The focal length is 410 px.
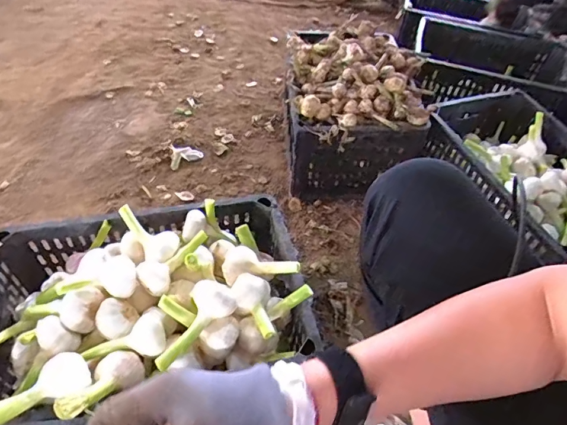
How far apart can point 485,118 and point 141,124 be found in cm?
94.3

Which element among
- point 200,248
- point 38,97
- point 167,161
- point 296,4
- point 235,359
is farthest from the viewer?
point 296,4

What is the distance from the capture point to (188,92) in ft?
4.370

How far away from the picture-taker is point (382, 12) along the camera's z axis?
2.122 m

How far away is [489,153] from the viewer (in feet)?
3.024

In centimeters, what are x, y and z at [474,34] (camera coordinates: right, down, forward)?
(70.6, -65.7, 151.3)

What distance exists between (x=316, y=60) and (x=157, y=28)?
0.912 meters

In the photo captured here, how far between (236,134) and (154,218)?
608 mm

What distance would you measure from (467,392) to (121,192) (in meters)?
0.901

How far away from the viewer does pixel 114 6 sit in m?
1.709

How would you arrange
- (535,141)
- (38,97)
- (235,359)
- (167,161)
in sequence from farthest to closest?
(38,97)
(167,161)
(535,141)
(235,359)

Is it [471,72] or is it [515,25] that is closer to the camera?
[471,72]

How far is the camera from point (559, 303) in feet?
0.985

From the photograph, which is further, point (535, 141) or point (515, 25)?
point (515, 25)

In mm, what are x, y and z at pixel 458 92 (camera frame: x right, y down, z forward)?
(541, -372, 1271)

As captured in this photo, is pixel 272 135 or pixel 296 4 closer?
pixel 272 135

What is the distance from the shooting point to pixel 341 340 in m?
0.783

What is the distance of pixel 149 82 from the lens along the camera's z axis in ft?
4.446

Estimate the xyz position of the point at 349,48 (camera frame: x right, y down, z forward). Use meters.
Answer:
(0.162, -0.404, 1.011)

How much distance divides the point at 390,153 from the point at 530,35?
90.7 cm

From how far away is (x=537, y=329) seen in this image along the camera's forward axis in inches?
11.93

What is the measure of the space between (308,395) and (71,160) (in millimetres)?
1031

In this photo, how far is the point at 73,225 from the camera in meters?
0.635
